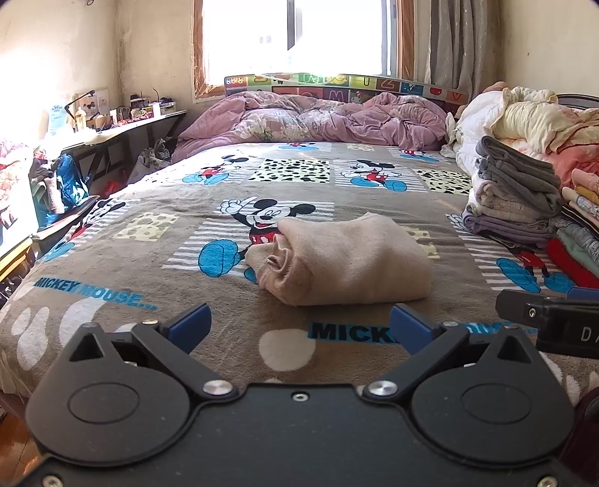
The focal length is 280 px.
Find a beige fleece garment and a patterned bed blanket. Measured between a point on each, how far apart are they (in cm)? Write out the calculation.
Beige fleece garment: pixel (365, 259), depth ≈ 38.7 cm
Patterned bed blanket: pixel (138, 261), depth ≈ 49.0 cm
Gap in the image plane ≈ 41.5 cm
Depth gap = 49.0 − 38.7 = 10.3 cm
Straight-line distance = √(gap in the image plane² + depth gap²) = √(41.5² + 10.3²) = 42.8 cm
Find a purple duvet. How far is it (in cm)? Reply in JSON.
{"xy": [408, 122], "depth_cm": 142.9}
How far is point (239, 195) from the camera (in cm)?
78.6
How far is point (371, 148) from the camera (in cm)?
137.3
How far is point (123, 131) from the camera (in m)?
1.19
